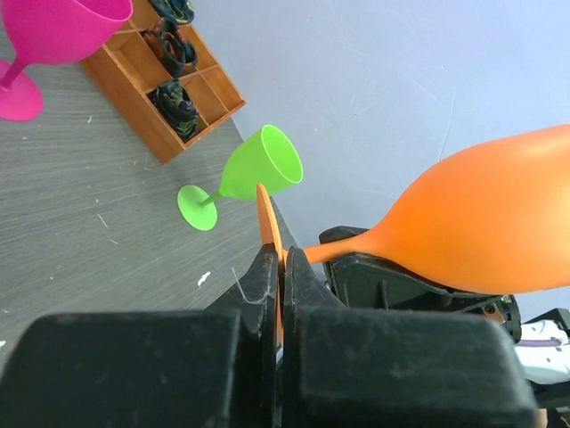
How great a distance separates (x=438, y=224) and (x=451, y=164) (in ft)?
0.098

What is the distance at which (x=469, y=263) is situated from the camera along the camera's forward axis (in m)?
0.145

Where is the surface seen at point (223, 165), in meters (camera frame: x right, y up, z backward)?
(-0.110, 0.089, -0.620)

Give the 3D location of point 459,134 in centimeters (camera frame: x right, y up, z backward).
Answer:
(30.7, 14.4, -61.1)

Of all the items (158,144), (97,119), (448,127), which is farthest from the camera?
(448,127)

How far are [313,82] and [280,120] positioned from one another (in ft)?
0.332

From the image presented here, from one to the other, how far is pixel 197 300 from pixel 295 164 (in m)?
0.219

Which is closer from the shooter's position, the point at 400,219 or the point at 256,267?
the point at 256,267

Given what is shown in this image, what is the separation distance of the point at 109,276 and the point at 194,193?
195 millimetres

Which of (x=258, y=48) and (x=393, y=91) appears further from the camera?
(x=258, y=48)

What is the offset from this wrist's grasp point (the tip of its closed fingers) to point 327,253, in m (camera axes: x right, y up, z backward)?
(0.022, -0.001, -0.017)

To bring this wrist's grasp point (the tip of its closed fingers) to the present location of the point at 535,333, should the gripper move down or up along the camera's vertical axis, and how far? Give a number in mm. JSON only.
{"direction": "down", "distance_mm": 103}

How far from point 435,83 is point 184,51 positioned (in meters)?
0.427

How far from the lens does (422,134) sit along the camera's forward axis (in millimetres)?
633

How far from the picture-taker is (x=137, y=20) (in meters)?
0.561

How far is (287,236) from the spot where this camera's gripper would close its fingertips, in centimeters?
59.5

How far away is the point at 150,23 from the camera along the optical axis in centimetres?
55.9

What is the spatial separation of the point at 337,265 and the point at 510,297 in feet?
0.655

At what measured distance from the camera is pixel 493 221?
138 mm

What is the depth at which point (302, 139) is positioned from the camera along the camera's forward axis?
72.6 cm

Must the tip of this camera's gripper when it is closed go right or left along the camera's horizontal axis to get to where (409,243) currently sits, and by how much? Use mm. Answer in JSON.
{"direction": "right", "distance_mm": 58}

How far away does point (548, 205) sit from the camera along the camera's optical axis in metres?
0.131

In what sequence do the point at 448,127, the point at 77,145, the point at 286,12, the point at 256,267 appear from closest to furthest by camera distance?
the point at 256,267 < the point at 77,145 < the point at 448,127 < the point at 286,12

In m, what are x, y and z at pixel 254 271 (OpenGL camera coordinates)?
(-0.010, -0.018, -0.113)

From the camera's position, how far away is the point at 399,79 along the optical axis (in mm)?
626

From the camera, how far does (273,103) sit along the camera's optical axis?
0.730 m

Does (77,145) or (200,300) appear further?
(200,300)
